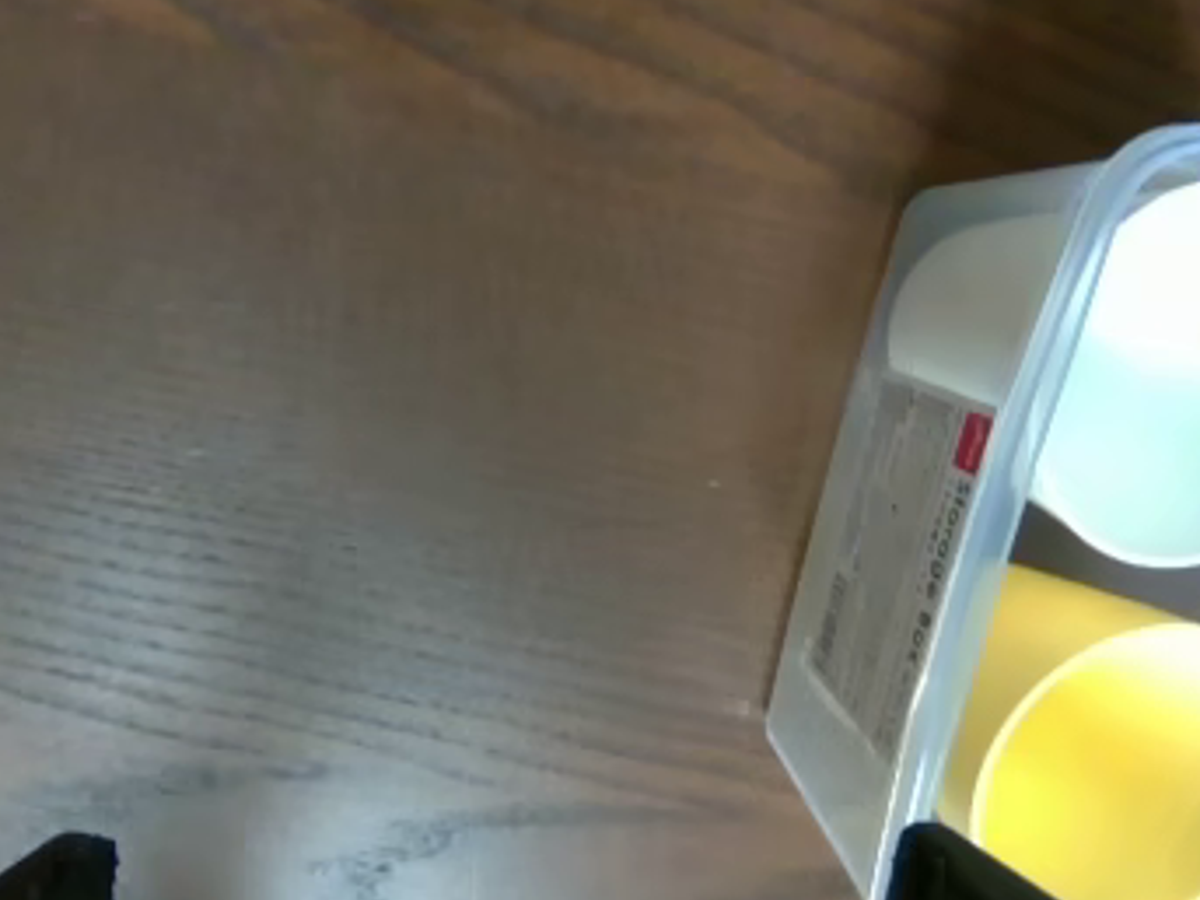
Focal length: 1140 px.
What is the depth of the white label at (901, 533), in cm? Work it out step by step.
True span: about 7.8 cm
Endpoints: (852, 720), (938, 395)
Span in pixels = sqrt((938 - 852)^2 + (720 - 395)^2) = 336 px
Depth = focal length * true span / span in pixels = 1140 * 7.8 / 336 = 26.5 cm
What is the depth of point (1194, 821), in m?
0.258
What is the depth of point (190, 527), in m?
0.296
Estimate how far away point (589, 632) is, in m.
0.317
